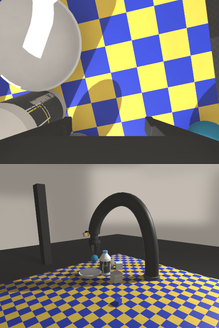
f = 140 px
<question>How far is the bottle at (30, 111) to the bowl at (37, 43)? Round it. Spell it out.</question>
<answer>five inches</answer>
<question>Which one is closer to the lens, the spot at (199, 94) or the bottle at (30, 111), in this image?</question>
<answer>the bottle at (30, 111)</answer>
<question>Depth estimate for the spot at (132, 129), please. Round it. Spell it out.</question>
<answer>nine inches</answer>
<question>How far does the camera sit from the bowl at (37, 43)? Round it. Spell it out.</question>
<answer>nine inches</answer>
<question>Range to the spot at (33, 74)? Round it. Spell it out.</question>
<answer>nine inches</answer>
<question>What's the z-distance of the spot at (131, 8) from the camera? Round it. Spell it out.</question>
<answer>eight inches</answer>
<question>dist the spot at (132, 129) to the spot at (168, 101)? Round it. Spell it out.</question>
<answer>three inches</answer>
